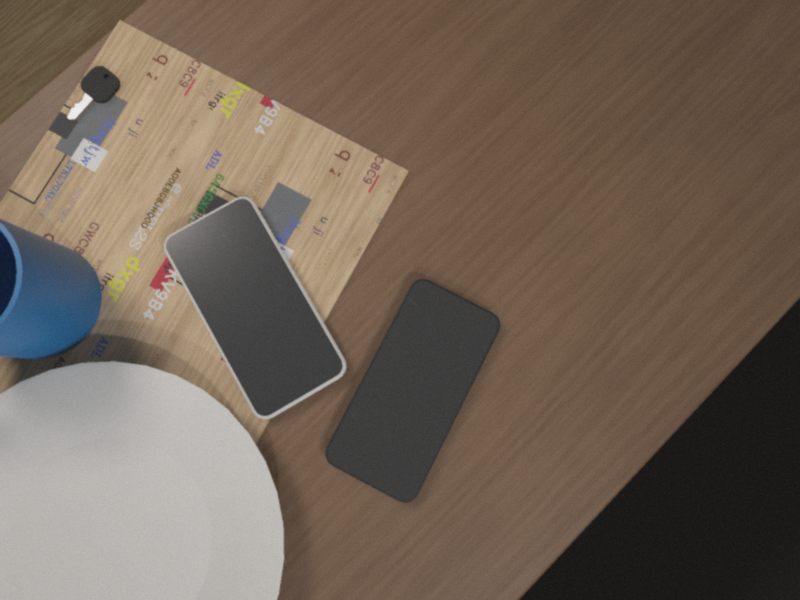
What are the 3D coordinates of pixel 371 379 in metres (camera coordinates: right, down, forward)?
(-0.020, 0.056, 0.436)

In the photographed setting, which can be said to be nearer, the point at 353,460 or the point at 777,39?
the point at 353,460

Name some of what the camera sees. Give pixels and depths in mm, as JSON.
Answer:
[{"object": "phone", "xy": [413, 390], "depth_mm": 436}]

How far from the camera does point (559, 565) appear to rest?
1.034 m

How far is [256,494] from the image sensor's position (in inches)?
16.28

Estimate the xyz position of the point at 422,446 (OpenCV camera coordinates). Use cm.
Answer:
(1.6, 10.2, 43.1)

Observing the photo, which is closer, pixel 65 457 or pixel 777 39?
pixel 65 457

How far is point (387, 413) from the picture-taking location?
43.3cm

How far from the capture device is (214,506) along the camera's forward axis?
424mm

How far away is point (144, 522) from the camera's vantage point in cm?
42.3

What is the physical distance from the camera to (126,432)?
430mm

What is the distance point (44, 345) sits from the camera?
15.99 inches

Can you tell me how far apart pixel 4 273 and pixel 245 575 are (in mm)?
275

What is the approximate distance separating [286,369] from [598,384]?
225mm

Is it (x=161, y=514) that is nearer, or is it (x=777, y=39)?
(x=161, y=514)

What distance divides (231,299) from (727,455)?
77.7cm

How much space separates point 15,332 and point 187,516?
0.164 metres

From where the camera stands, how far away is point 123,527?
1.387 feet
